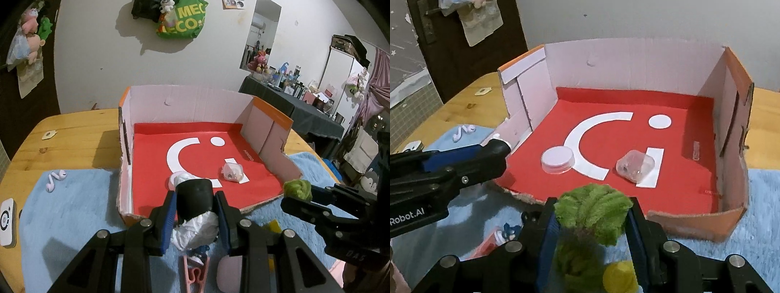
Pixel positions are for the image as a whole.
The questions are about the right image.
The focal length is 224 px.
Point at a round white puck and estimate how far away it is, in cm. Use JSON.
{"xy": [558, 158], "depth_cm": 25.7}
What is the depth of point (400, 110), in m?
0.770
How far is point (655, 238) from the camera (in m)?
0.083
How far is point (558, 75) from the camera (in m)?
0.360
